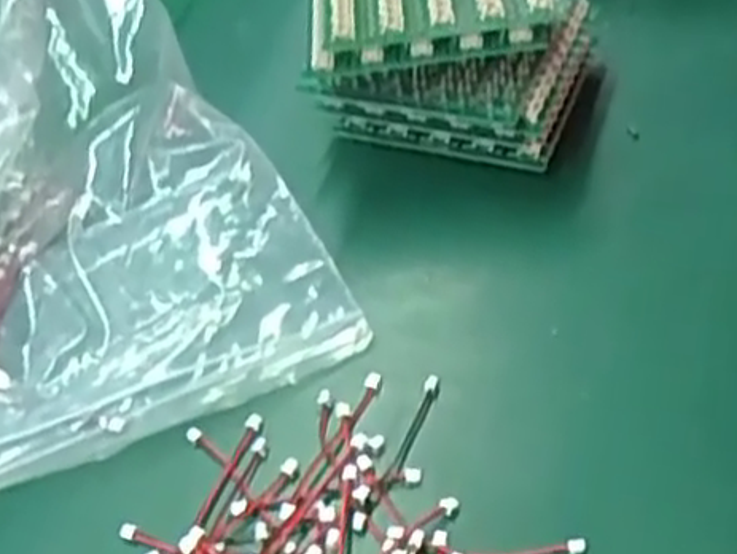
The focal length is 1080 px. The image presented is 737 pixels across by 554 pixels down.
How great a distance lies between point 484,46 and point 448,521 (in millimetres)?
170

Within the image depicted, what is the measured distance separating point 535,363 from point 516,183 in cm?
8.5

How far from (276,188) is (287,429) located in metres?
0.106

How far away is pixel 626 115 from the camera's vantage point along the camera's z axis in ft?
1.421

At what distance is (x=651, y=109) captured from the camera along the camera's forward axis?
0.434 m

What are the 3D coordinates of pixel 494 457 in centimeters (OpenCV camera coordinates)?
(3.9, 5.6, 33.4)

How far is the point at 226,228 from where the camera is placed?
1.378ft

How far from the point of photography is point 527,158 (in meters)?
0.410

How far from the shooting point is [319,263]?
396 mm

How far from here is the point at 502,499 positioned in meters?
0.325

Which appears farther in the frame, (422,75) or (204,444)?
(422,75)

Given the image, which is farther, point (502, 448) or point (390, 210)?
point (390, 210)

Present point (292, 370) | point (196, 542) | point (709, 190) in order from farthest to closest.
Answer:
1. point (709, 190)
2. point (292, 370)
3. point (196, 542)

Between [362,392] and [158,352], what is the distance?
0.257 feet

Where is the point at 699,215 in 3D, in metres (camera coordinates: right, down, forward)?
(0.124, -0.023, 0.399)

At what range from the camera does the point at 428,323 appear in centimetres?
37.7

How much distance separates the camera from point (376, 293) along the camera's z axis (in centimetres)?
38.9

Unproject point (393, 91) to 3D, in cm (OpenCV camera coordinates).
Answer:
(1.0, -7.0, 40.8)

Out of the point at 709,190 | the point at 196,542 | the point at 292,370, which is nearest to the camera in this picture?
the point at 196,542

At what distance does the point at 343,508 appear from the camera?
330 mm

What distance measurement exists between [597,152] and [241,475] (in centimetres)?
18.8

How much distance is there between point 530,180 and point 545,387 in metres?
0.095

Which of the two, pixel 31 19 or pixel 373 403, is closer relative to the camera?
pixel 373 403
